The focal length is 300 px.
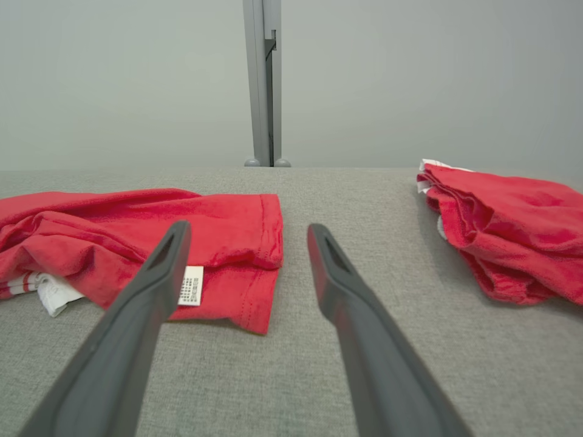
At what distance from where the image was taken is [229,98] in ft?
2.028

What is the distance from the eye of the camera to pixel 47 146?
696 mm

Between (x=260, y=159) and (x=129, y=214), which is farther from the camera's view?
(x=260, y=159)

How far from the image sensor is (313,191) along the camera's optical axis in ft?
1.089

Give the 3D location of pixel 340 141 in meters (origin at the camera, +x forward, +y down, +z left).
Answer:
(0.663, -0.167, -0.106)

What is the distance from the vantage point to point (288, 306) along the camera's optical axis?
0.198 meters

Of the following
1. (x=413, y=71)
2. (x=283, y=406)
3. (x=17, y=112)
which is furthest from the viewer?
(x=17, y=112)

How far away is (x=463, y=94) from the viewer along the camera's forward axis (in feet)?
1.952

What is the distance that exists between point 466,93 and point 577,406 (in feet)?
1.894

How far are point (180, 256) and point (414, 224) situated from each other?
239 mm

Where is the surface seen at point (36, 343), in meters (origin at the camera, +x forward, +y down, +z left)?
(0.167, 0.080, 0.161)

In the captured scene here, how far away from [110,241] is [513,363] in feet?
0.839

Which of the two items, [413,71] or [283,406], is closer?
[283,406]

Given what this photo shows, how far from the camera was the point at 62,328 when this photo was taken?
17.6 centimetres

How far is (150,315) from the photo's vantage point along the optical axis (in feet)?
0.225

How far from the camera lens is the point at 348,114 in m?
0.628

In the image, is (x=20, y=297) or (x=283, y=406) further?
(x=20, y=297)

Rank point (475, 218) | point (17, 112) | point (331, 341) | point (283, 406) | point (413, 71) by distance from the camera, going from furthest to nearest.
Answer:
1. point (17, 112)
2. point (413, 71)
3. point (475, 218)
4. point (331, 341)
5. point (283, 406)

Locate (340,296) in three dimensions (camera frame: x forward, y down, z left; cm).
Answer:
(7.9, 2.0, -1.3)

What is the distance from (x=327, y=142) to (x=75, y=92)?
584 millimetres

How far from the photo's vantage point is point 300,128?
2.134ft

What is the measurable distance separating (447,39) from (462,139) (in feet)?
0.648

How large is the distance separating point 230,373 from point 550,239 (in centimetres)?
21.1
